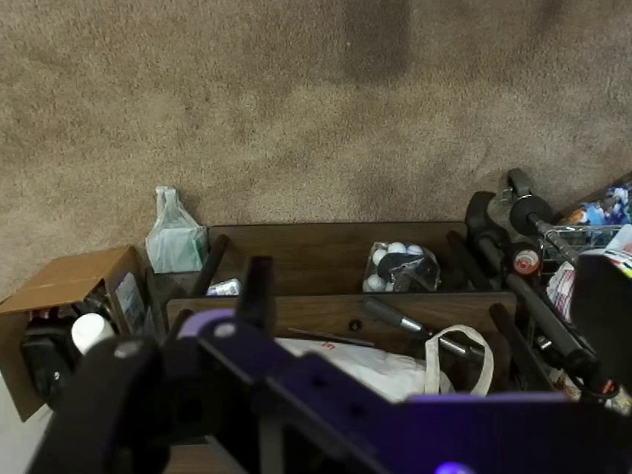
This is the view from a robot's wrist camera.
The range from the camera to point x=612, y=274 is 6in.
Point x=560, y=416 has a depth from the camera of 4in.
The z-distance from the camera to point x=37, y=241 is 36in.
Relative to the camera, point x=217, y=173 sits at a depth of 34in.
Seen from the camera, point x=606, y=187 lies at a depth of 34in.
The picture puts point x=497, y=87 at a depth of 31in.
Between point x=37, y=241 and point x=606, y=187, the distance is 36in.
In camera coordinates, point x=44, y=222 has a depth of 35in.
